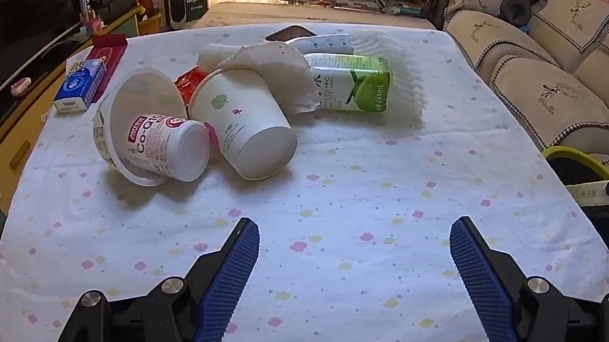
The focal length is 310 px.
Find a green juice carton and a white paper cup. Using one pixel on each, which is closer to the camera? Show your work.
Green juice carton: pixel (349, 82), depth ≈ 29.4 cm
White paper cup: pixel (235, 104), depth ≈ 22.2 cm
Compare the depths: 22.2 < 29.4
Closer: white paper cup
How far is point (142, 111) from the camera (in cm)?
21.1
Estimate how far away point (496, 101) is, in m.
0.391
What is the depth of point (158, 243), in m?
0.183
